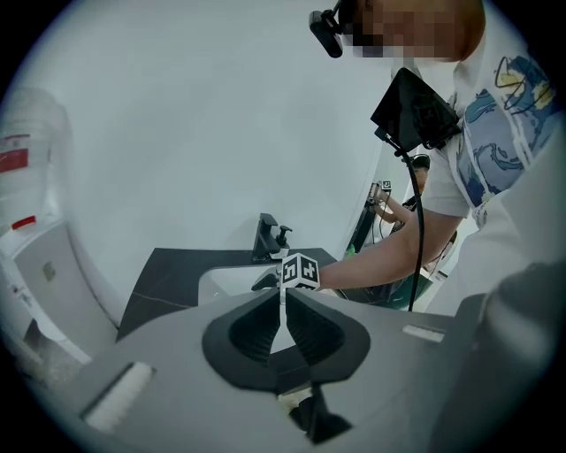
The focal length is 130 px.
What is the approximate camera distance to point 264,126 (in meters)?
0.41

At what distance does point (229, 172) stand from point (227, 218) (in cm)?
17.2

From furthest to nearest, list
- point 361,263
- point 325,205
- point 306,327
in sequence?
point 325,205, point 361,263, point 306,327

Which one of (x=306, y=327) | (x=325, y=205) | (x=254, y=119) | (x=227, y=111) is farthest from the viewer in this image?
(x=325, y=205)

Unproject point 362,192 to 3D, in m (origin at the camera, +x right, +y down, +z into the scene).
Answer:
(0.506, -0.213, 0.784)

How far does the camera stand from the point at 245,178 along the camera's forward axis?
45.4cm

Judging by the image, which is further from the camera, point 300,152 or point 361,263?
point 300,152

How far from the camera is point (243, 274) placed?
46.8cm

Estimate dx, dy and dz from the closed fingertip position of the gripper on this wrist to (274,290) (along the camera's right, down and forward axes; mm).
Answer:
(-16, -1, -11)

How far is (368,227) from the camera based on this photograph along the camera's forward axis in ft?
4.98

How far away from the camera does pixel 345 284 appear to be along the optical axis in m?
0.28

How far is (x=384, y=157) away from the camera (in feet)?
3.63

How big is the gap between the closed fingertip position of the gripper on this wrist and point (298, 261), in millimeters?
174

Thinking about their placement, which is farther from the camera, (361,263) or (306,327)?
(361,263)

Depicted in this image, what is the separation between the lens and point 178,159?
1.091ft

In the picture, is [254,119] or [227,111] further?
[254,119]

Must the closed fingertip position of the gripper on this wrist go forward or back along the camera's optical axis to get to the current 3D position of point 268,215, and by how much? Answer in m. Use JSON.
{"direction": "forward", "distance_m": 0.384}

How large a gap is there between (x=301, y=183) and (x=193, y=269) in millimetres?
530

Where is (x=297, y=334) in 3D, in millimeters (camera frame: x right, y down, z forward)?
(10, 86, 87)

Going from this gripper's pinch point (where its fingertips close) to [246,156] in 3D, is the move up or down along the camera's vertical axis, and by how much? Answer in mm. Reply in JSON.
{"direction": "up", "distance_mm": 294}

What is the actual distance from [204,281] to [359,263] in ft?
1.46

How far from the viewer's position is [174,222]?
0.40 meters

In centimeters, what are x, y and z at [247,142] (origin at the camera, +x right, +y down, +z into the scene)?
(-12.7, -28.3, 40.8)

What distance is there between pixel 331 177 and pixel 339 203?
167mm

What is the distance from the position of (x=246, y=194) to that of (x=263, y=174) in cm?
9.6

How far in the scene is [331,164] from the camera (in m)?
0.59

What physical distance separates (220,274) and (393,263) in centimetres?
50.1
